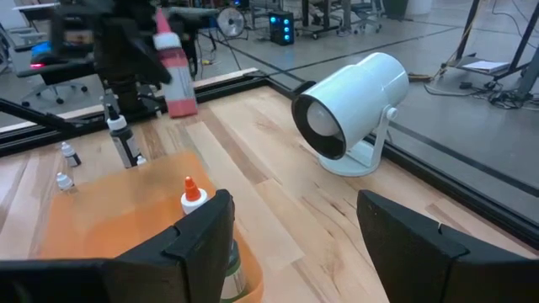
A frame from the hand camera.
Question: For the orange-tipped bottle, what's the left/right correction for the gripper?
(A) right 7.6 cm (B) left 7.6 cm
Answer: (B)

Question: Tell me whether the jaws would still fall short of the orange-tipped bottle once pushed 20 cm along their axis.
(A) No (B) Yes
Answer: (A)

